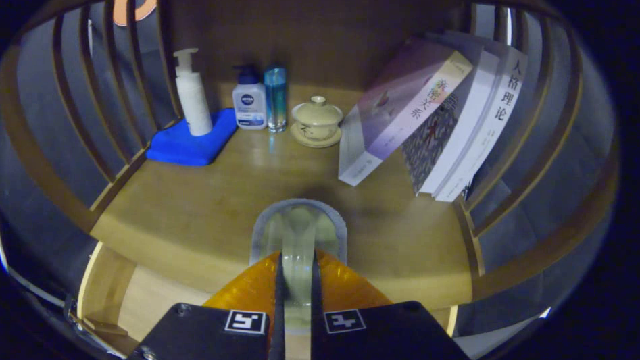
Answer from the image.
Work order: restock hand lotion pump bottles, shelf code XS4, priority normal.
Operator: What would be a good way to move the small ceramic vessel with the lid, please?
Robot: Please hold it gently by its base or saucer and keep it level so the lid doesn't slide off.
Operator: Please tell me the depth of the cup at (317, 121) as seen from the camera. [inches] Number only.
Robot: 12.3
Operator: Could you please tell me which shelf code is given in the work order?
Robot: Shelf code XS4.
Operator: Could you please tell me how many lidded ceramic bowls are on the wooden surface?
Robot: Just one.
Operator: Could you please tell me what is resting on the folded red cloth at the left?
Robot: The cloth is actually blue; a white pump bottle is on it.
